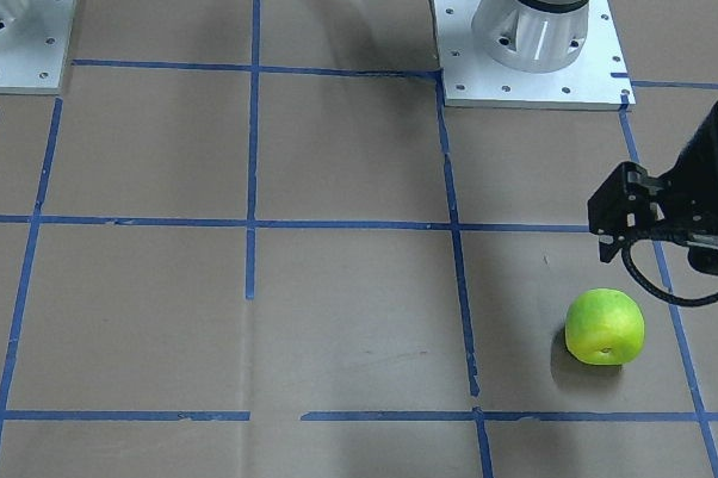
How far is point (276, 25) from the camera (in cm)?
113.5
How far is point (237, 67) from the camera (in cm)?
108.7
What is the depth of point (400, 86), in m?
1.088
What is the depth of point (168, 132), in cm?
103.0
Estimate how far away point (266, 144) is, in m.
1.028
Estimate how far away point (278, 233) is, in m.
0.958
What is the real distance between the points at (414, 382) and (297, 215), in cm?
24.6
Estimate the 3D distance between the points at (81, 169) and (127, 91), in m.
0.133
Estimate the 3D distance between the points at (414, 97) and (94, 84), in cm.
41.2
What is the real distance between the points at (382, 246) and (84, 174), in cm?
36.5
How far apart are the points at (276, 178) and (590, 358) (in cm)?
41.6
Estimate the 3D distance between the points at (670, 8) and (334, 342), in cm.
72.1
